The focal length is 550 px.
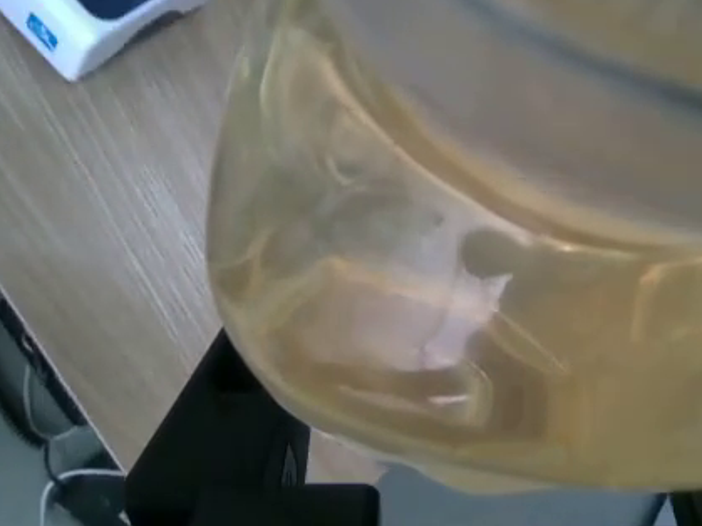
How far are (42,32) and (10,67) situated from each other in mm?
32

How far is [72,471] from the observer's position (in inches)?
37.65

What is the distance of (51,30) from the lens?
0.307m

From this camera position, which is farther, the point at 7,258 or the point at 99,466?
the point at 99,466

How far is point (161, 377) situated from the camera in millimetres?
361

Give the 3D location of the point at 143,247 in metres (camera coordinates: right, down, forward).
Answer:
(-0.128, -0.010, 0.360)

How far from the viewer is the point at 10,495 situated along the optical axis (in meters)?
0.933

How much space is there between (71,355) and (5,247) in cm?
7.0

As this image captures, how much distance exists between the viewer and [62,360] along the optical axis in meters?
0.334

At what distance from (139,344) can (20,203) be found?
103mm

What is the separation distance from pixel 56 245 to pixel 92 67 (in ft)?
0.357

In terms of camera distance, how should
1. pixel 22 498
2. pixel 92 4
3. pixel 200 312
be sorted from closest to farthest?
pixel 92 4, pixel 200 312, pixel 22 498

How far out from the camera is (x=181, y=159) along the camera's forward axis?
0.376m

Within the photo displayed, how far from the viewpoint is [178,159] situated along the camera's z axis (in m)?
0.375

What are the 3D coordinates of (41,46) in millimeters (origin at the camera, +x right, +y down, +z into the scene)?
(-171, -122, 324)

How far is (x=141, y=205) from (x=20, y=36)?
0.113 meters

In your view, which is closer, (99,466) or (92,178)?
(92,178)

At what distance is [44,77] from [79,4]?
63 mm

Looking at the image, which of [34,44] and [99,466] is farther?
[99,466]

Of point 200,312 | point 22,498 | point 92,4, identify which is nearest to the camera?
point 92,4

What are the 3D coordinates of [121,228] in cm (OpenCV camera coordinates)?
(-13.9, -2.1, 35.4)

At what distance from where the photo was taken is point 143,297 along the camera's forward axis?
35.8cm

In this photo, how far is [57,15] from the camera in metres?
0.295
